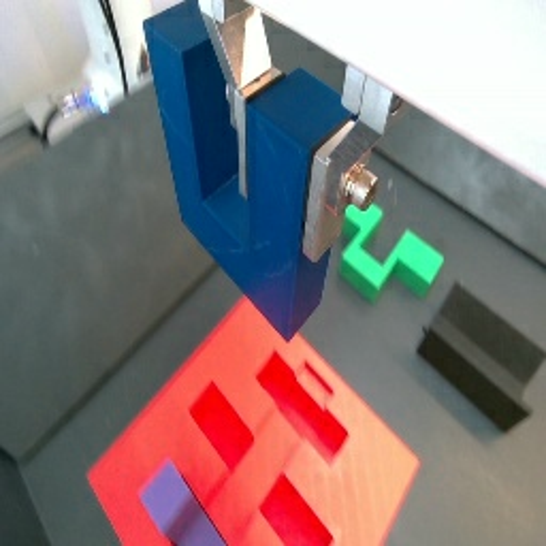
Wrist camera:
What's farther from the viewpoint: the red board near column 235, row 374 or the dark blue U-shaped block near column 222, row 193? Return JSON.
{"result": "red board"}
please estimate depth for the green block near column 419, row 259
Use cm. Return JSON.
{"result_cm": 47.5}
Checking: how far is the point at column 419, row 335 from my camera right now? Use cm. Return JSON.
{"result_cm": 45.2}
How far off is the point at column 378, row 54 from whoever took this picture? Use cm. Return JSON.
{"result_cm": 7.5}
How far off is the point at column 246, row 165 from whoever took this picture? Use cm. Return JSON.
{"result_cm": 14.9}
